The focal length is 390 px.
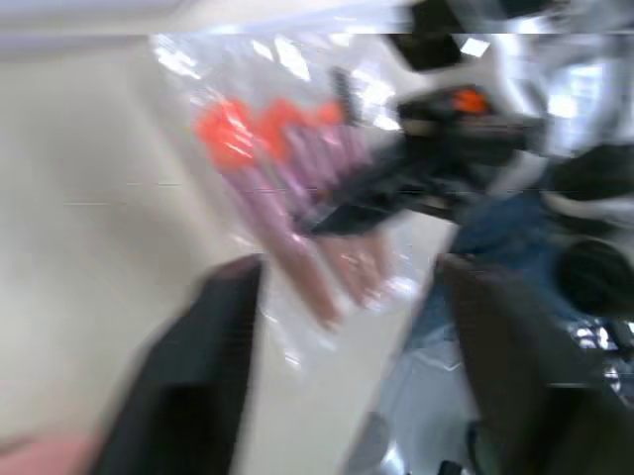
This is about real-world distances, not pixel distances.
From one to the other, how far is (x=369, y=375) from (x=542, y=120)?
0.17m

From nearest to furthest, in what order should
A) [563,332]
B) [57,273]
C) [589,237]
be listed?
[563,332] < [57,273] < [589,237]

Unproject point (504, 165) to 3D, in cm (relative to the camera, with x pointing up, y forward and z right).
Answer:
(3.1, 17.4, 8.6)

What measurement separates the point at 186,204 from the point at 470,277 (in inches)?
5.85

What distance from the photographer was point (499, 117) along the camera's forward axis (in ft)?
0.56

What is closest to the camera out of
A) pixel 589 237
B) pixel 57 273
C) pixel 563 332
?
pixel 563 332

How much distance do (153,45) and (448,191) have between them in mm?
167

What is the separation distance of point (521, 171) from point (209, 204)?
0.497 feet

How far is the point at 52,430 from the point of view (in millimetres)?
131

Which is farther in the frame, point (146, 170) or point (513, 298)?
point (146, 170)

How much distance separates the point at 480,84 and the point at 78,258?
0.598 feet

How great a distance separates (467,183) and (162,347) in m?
0.16

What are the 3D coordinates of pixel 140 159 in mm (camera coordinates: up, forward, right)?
(36, 186, -84)

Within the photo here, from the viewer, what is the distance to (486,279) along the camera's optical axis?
7.8 centimetres

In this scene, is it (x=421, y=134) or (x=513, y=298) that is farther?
(x=421, y=134)

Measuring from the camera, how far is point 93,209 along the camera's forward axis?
16.4cm

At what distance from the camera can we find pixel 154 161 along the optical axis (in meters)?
0.19

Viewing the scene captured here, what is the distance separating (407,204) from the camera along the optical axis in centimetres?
18.6

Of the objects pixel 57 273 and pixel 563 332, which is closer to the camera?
pixel 563 332

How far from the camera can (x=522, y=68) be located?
177mm

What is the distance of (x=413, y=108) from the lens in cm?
18.2

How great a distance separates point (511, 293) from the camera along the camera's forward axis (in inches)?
2.90

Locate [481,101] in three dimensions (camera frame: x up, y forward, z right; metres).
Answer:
(0.058, 0.168, 0.073)
